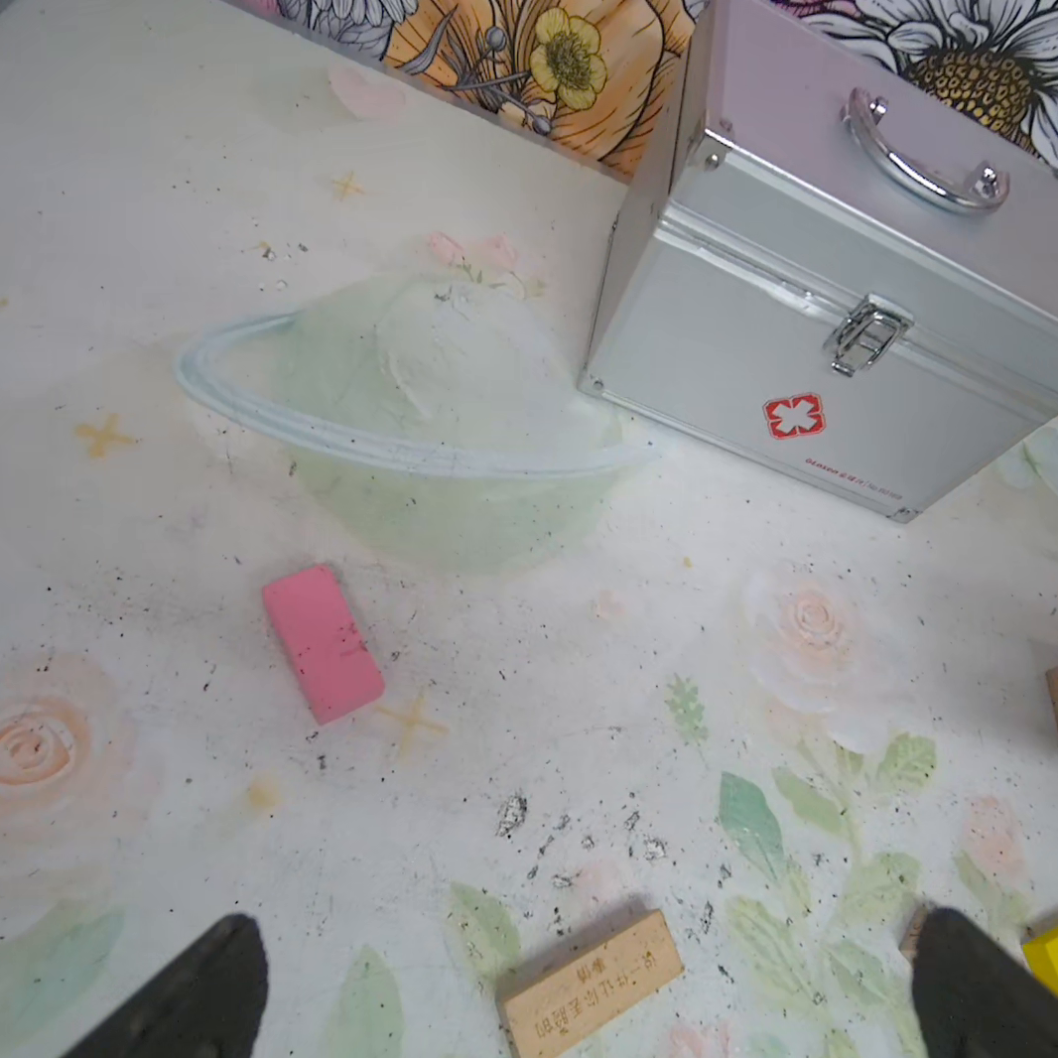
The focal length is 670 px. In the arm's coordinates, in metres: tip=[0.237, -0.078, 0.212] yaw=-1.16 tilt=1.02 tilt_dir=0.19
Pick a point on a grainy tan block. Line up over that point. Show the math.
Grainy tan block: pixel (608, 978)
Spot straight below the gripper: (410, 971)
Gap right in the picture ≈ 0.077 m
Gap up in the picture ≈ -0.003 m
Picture right, in the arm's axes = (cos(yaw), sin(yaw)) = (cos(-1.16), sin(-1.16)) = (0.399, -0.917)
Picture up, in the arm's axes = (-sin(yaw), cos(yaw)) = (0.917, 0.399)
Move = gap right × picture right + gap up × picture up = 0.077 × (0.399, -0.917) + (-0.003) × (0.917, 0.399) = (0.028, -0.072) m
New position = tip + move = (0.237, -0.078) + (0.028, -0.072) = (0.265, -0.150) m
Length of the move = √(0.028² + (-0.072)²) = 0.077 m
Lined up before the move (within 0.02 m)? 0.077 ≥ 0.02, so no
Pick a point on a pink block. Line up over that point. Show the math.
Pink block: pixel (311, 613)
Spot straight below the gripper: (410, 971)
Gap right in the picture ≈ -0.060 m
Gap up in the picture ≈ 0.127 m
Picture right, in the arm's axes = (cos(yaw), sin(yaw)) = (cos(-1.16), sin(-1.16)) = (0.399, -0.917)
Picture up, in the arm's axes = (-sin(yaw), cos(yaw)) = (0.917, 0.399)
Move = gap right × picture right + gap up × picture up = -0.060 × (0.399, -0.917) + 0.127 × (0.917, 0.399) = (0.093, 0.106) m
New position = tip + move = (0.237, -0.078) + (0.093, 0.106) = (0.330, 0.028) m
Length of the move = √(0.093² + 0.106²) = 0.141 m
Lined up before the move (within 0.02 m)? 0.141 ≥ 0.02, so no
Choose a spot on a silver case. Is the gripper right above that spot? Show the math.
Silver case: pixel (767, 229)
Spot straight below the gripper: (410, 971)
Gap right in the picture ≈ 0.111 m
Gap up in the picture ≈ 0.285 m
Picture right, in the arm's axes = (cos(yaw), sin(yaw)) = (cos(-1.16), sin(-1.16)) = (0.399, -0.917)
Picture up, in the arm's axes = (-sin(yaw), cos(yaw)) = (0.917, 0.399)
Move = gap right × picture right + gap up × picture up = 0.111 × (0.399, -0.917) + 0.285 × (0.917, 0.399) = (0.306, 0.012) m
New position = tip + move = (0.237, -0.078) + (0.306, 0.012) = (0.543, -0.066) m
Length of the move = √(0.306² + 0.012²) = 0.306 m
Lined up (within 0.02 m)? 0.306 ≥ 0.02, so no
